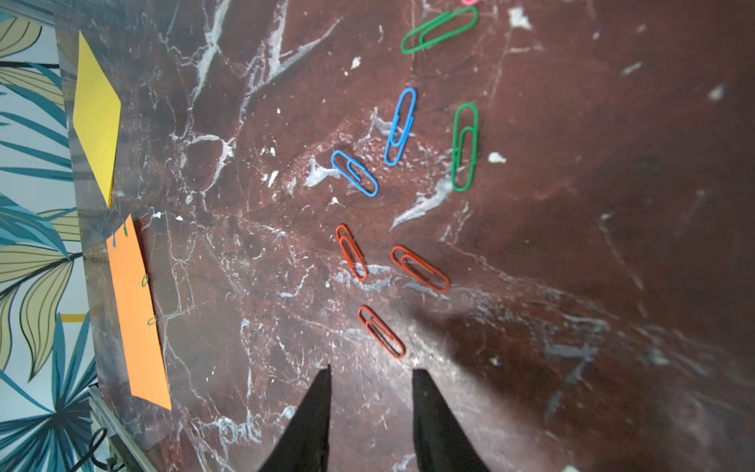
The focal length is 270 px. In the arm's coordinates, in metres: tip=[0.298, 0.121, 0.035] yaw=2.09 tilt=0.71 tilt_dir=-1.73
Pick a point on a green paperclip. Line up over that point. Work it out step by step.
Green paperclip: pixel (444, 17)
Spot straight below the gripper: (406, 353)
Error right in the picture ≈ 0.017 m
Error up in the picture ≈ 0.124 m
Picture right, in the arm's axes = (cos(yaw), sin(yaw)) = (cos(2.09), sin(2.09)) = (-0.496, 0.868)
Picture up, in the arm's axes = (-sin(yaw), cos(yaw)) = (-0.868, -0.496)
Move = error right × picture right + error up × picture up = 0.017 × (-0.496, 0.868) + 0.124 × (-0.868, -0.496) = (-0.116, -0.047) m
New position = tip + move = (0.298, 0.121) + (-0.116, -0.047) = (0.182, 0.074) m
Distance to move = √((-0.116)² + (-0.047)²) = 0.125 m
Lined up already (within 0.02 m)? 0.125 ≥ 0.02, so no
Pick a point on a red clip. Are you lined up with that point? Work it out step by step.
Red clip: pixel (381, 331)
Spot straight below the gripper: (406, 353)
Error right in the picture ≈ -0.013 m
Error up in the picture ≈ 0.005 m
Picture right, in the arm's axes = (cos(yaw), sin(yaw)) = (cos(2.09), sin(2.09)) = (-0.496, 0.868)
Picture up, in the arm's axes = (-sin(yaw), cos(yaw)) = (-0.868, -0.496)
Move = error right × picture right + error up × picture up = -0.013 × (-0.496, 0.868) + 0.005 × (-0.868, -0.496) = (0.002, -0.014) m
New position = tip + move = (0.298, 0.121) + (0.002, -0.014) = (0.300, 0.107) m
Distance to move = √(0.002² + (-0.014)²) = 0.014 m
Lined up (within 0.02 m)? 0.014 < 0.02, so yes
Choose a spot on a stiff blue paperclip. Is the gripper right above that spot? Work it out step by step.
Stiff blue paperclip: pixel (410, 91)
Spot straight below the gripper: (406, 353)
Error right in the picture ≈ 0.003 m
Error up in the picture ≈ 0.103 m
Picture right, in the arm's axes = (cos(yaw), sin(yaw)) = (cos(2.09), sin(2.09)) = (-0.496, 0.868)
Picture up, in the arm's axes = (-sin(yaw), cos(yaw)) = (-0.868, -0.496)
Move = error right × picture right + error up × picture up = 0.003 × (-0.496, 0.868) + 0.103 × (-0.868, -0.496) = (-0.091, -0.048) m
New position = tip + move = (0.298, 0.121) + (-0.091, -0.048) = (0.207, 0.073) m
Distance to move = √((-0.091)² + (-0.048)²) = 0.103 m
Lined up (within 0.02 m)? 0.103 ≥ 0.02, so no
